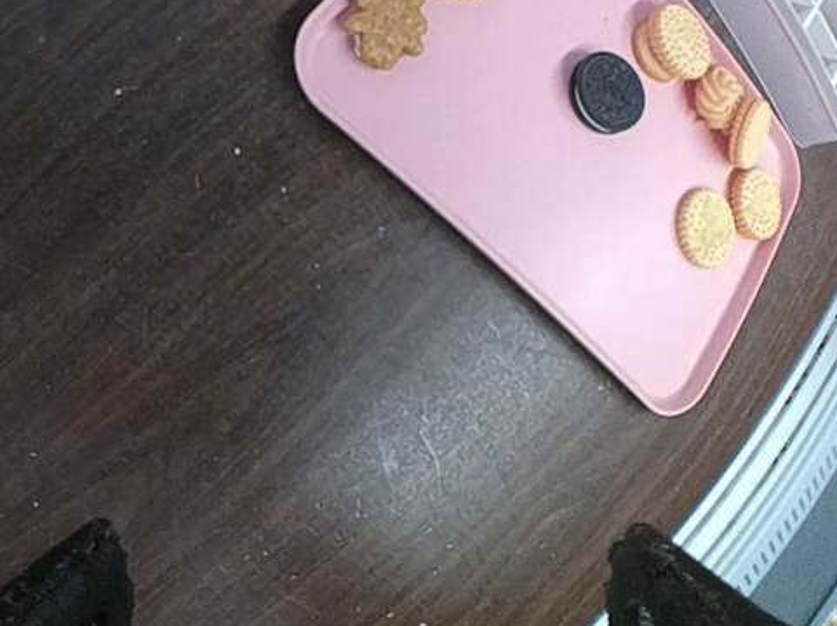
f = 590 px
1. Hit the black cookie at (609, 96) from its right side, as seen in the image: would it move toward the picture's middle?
yes
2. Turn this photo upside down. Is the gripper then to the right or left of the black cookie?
right
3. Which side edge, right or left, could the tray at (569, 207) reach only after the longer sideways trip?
left
